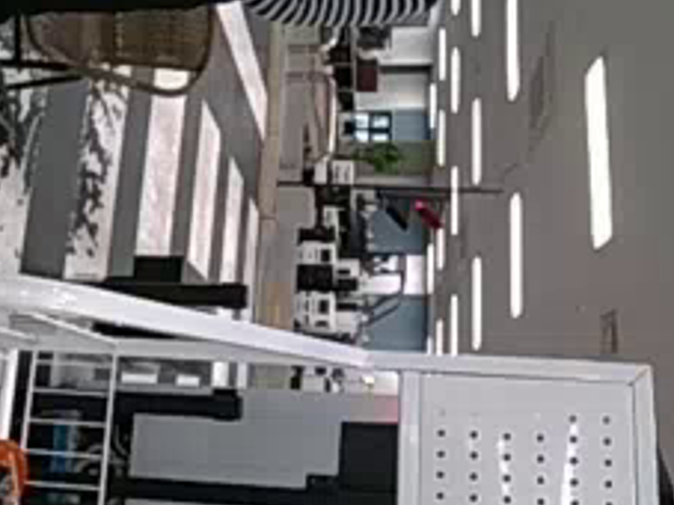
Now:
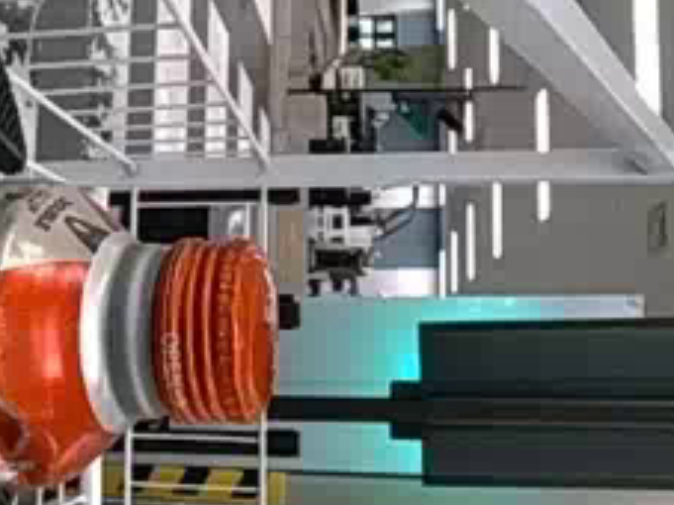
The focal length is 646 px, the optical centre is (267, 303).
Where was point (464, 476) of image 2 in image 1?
out of view
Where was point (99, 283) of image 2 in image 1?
out of view
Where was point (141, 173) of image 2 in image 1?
[40, 341]
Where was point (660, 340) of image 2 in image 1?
hidden
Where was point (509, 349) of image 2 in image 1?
hidden
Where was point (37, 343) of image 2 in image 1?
out of view
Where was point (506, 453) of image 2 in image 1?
out of view
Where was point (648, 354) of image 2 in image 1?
hidden
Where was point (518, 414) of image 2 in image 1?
out of view
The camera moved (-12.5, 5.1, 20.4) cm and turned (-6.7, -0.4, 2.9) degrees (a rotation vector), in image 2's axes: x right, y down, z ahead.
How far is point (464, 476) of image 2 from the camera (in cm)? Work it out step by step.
In image 1: out of view, so can't triangulate
Estimated depth ~ 126.8 cm
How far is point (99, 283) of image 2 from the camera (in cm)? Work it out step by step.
In image 1: out of view, so can't triangulate
Estimated depth ~ 12.0 cm
